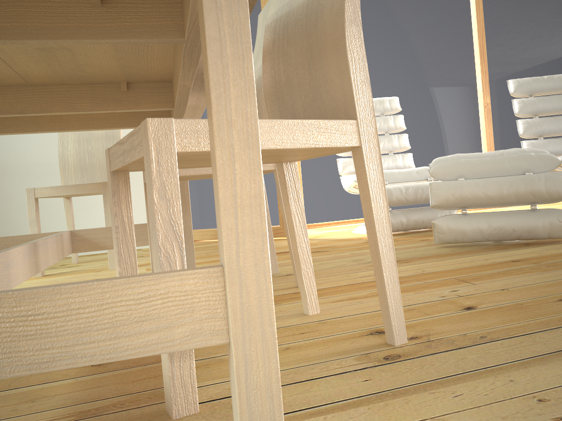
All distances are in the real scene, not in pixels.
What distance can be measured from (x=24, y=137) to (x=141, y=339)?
3110mm

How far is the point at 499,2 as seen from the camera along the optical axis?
451 centimetres

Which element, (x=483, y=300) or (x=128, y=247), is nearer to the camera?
(x=128, y=247)

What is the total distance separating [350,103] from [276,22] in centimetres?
37

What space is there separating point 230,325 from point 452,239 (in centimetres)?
181

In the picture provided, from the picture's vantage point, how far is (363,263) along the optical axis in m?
1.96

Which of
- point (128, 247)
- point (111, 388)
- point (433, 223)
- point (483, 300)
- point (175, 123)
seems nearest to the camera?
point (175, 123)

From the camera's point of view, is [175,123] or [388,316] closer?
[175,123]

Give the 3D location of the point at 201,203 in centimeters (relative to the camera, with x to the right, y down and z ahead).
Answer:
(-57, 5, 350)

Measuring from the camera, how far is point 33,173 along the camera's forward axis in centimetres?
321

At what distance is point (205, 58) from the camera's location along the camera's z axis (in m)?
0.57

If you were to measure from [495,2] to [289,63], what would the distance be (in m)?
4.20

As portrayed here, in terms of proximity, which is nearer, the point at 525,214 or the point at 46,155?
the point at 525,214

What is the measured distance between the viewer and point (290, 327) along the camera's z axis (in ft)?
3.70

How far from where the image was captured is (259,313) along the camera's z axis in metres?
0.57

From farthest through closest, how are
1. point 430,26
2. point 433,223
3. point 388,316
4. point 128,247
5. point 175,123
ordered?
1. point 430,26
2. point 433,223
3. point 128,247
4. point 388,316
5. point 175,123

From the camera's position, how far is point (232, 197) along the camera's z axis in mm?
563

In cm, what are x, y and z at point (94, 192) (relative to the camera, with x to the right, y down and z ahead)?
(-92, -2, 239)

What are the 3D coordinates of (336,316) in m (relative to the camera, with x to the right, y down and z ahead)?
(0.14, 0.29, 1.19)

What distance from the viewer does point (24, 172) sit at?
3.20 meters

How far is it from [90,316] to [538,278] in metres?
1.31

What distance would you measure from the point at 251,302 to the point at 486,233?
181cm

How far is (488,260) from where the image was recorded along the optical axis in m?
1.78
